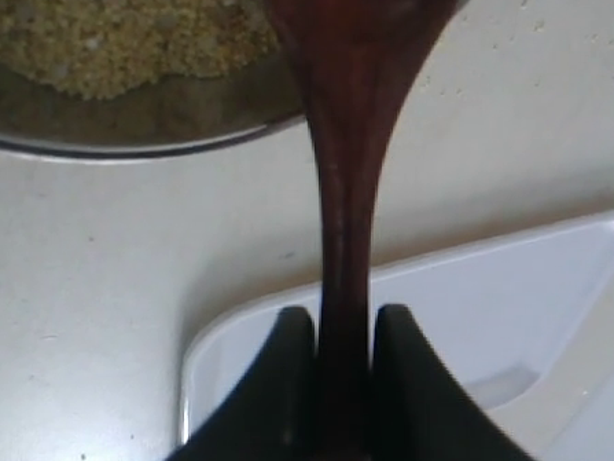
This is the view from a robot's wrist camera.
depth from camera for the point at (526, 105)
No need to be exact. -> Maybe 27 centimetres.
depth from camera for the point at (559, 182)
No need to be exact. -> Maybe 33 centimetres.
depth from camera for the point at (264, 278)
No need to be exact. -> Maybe 29 centimetres.
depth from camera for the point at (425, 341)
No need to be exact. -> Maybe 10 centimetres.
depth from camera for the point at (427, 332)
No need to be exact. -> Maybe 38 centimetres.
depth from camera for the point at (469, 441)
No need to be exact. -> Maybe 8 centimetres.
